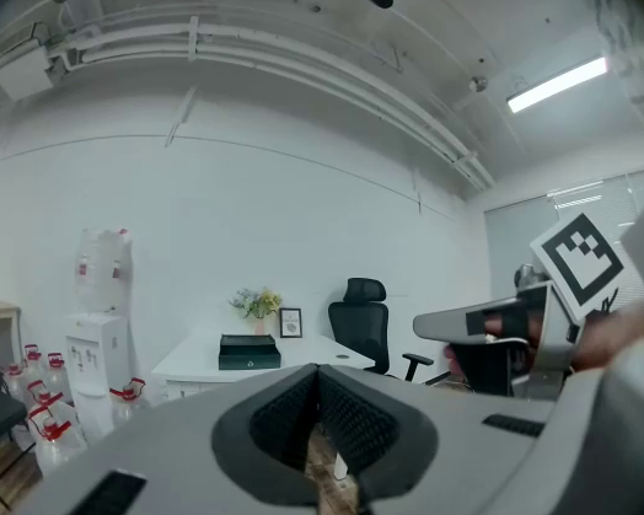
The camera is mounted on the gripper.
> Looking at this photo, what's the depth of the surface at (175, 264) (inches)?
38.2 inches.
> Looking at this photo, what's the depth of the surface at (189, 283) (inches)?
39.2 inches.
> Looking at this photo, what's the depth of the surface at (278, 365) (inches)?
25.2 inches.
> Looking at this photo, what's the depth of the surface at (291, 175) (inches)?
55.7 inches.
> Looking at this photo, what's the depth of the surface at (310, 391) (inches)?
3.5 inches.
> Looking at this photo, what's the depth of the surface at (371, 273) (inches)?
62.6 inches.
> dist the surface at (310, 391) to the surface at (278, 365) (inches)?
26.4 inches.
